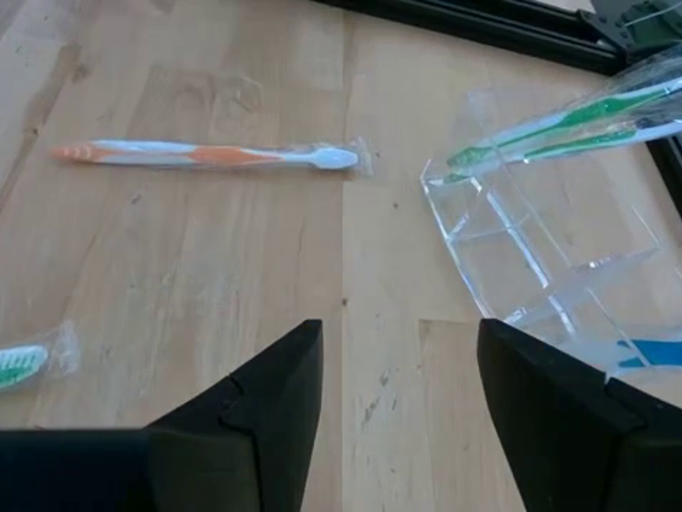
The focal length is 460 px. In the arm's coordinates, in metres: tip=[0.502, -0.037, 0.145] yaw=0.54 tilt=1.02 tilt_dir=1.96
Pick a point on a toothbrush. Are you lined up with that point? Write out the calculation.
Toothbrush: at (100, 151)
Where the gripper would land, going straight down: (310, 464)
Gap right in the image ≈ -0.140 m
Gap up in the image ≈ 0.161 m
Image right, in the arm's axes = (cos(yaw), sin(yaw)) = (cos(0.54), sin(0.54)) = (0.858, 0.514)
Image up, in the arm's axes = (-sin(yaw), cos(yaw)) = (-0.514, 0.858)
Move = gap right × image right + gap up × image up = -0.140 × (0.858, 0.514) + 0.161 × (-0.514, 0.858) = (-0.203, 0.066) m
Target = tip + move = (0.502, -0.037) + (-0.203, 0.066) = (0.299, 0.029) m
Length of the move = √((-0.203)² + 0.066²) = 0.213 m
Lined up (within 0.02 m)? 0.213 ≥ 0.02, so no
